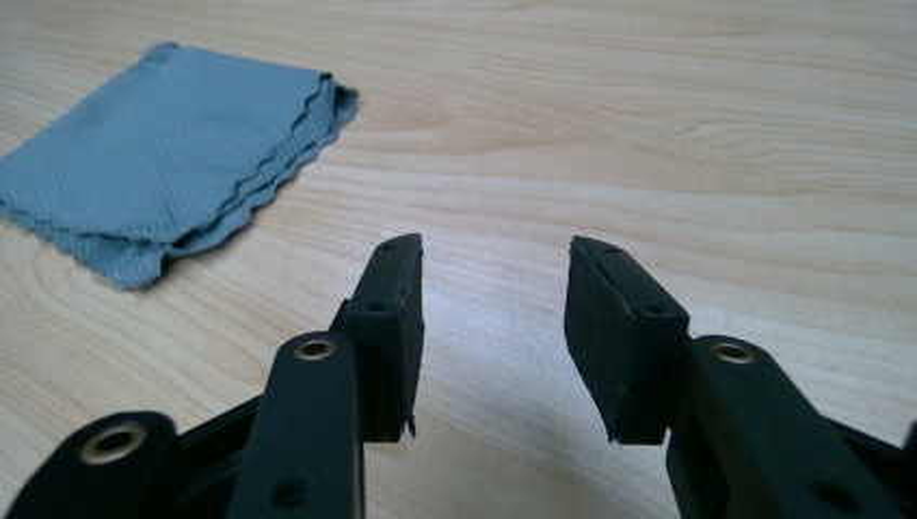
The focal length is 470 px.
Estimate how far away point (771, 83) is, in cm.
19.5
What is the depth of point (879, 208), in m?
0.154
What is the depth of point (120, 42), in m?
0.288
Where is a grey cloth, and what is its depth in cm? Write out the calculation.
Position in the image: (139, 180)
Endpoints: (54, 243), (290, 67)
Apparent span = sqrt((290 - 54)^2 + (243 - 67)^2) = 294 px
True span: about 12.6 cm
Depth = focal length * true span / apparent span = 470 * 12.6 / 294 = 20.1 cm
